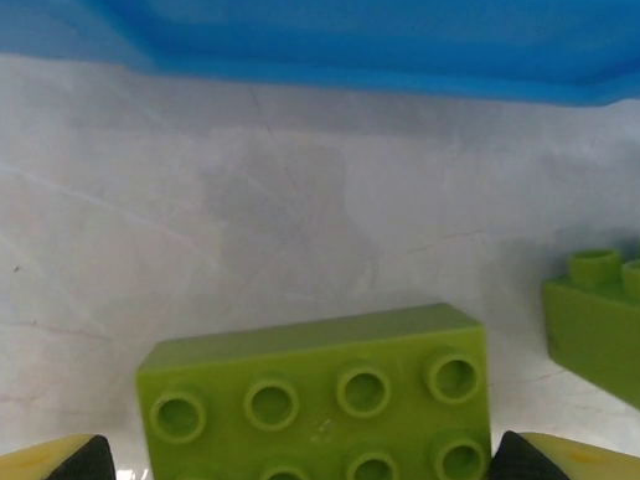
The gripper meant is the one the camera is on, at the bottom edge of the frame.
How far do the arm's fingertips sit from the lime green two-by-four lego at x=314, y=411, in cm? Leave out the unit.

1.2

